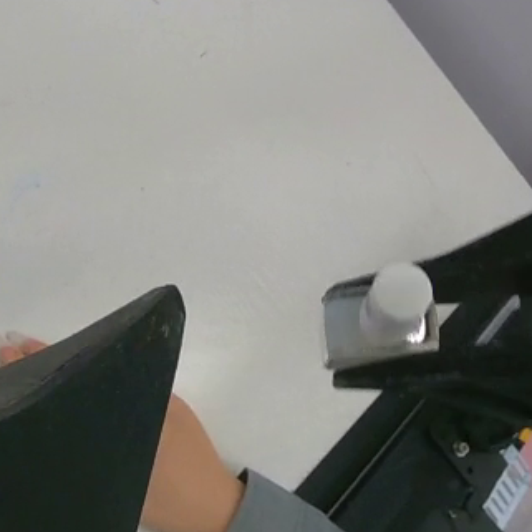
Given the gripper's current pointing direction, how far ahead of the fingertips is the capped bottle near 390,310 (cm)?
1.1 centimetres.
